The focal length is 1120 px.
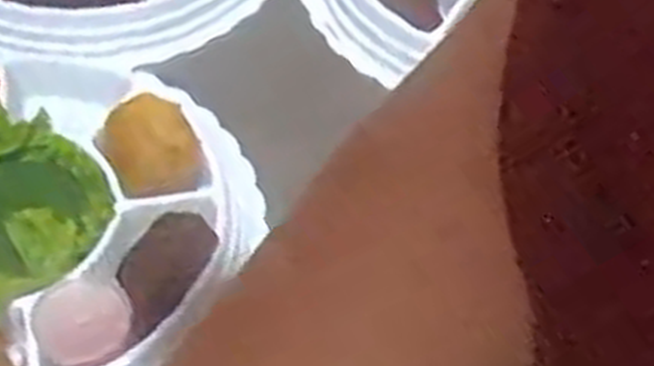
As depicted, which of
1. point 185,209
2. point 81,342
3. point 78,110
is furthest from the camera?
point 78,110

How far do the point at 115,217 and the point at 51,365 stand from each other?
8.0 centimetres

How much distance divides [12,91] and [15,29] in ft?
0.134

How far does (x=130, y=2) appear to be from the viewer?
0.605 metres

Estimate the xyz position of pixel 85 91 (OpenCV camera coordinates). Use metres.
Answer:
(-0.128, -0.049, 0.585)

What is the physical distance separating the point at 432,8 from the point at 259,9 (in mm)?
100

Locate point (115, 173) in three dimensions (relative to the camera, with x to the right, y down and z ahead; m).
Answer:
(-0.098, -0.005, 0.515)

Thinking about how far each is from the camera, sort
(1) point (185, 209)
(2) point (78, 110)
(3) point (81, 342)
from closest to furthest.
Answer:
(3) point (81, 342), (1) point (185, 209), (2) point (78, 110)

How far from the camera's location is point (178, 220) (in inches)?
19.85

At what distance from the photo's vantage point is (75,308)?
0.463 meters

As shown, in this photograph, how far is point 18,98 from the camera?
1.874 ft

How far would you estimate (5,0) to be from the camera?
58.6 centimetres

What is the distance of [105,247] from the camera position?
49.0 centimetres

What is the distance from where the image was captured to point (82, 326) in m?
0.457

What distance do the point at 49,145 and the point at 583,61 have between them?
32.2cm

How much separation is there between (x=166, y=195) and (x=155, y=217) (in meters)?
0.012

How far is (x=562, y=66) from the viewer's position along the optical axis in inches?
10.51

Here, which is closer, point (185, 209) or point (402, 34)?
point (185, 209)

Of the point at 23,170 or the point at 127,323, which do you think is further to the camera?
the point at 23,170

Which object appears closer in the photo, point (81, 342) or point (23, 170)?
point (81, 342)

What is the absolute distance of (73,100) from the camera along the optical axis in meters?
0.585

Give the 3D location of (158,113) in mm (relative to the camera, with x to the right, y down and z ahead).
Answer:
(-80, -33, 529)

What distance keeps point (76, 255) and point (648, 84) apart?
29.3cm
